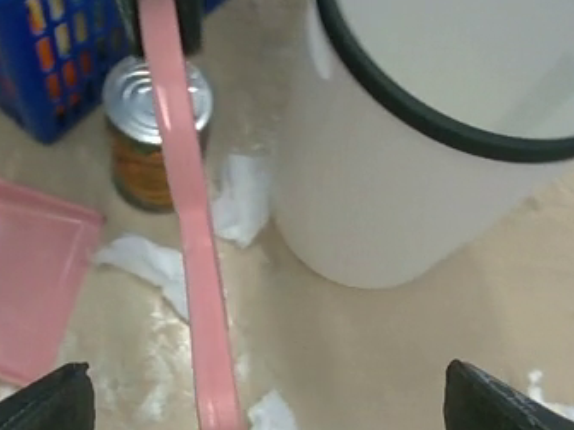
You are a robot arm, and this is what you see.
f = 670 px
[INFO] approach-axis distance from the gripper tips to the white bin at pixel <467, 82> (centimeters): 34.5
[INFO] L/R of the white bin at pixel <467, 82> w.r.t. gripper: right
